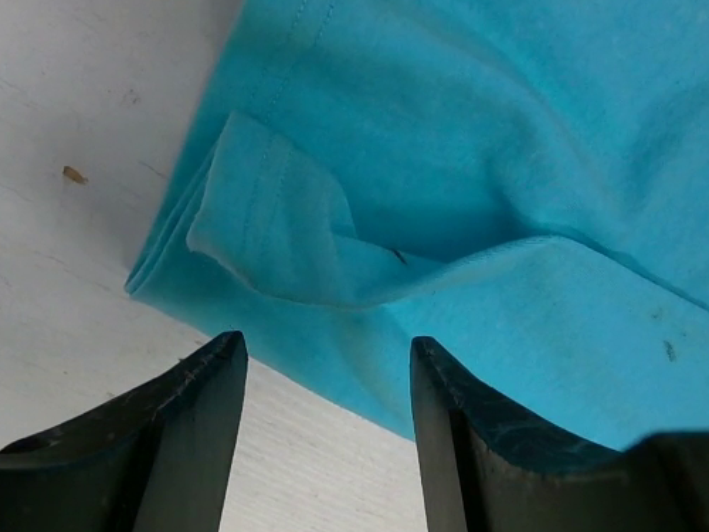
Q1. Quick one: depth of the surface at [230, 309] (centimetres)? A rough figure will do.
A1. Approximately 18 cm

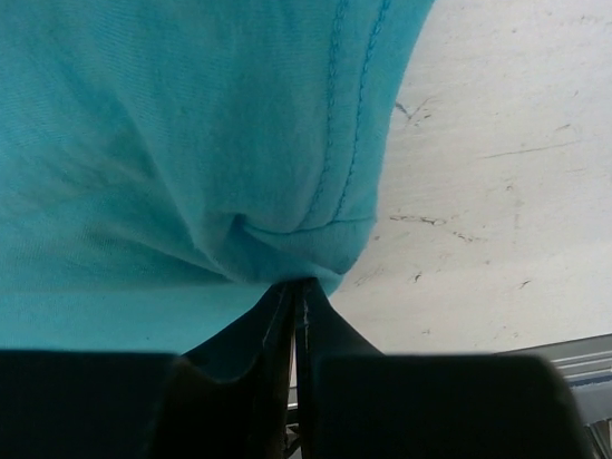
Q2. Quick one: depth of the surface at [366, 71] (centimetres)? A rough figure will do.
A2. Approximately 9 cm

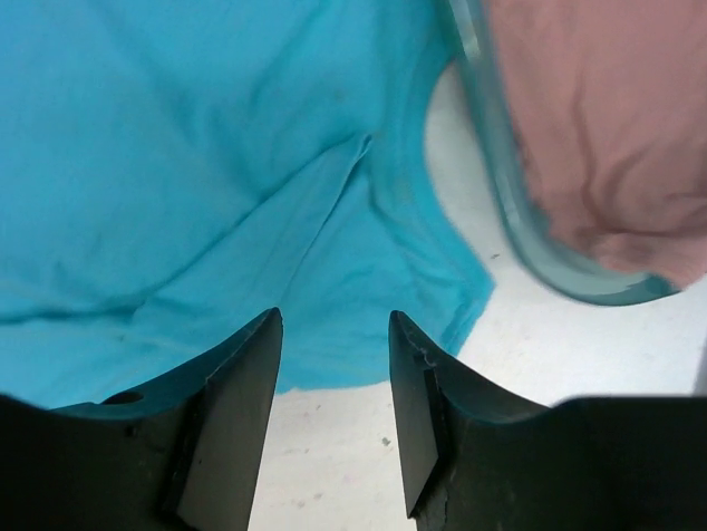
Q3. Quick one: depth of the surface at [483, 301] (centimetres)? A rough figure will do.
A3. Approximately 30 cm

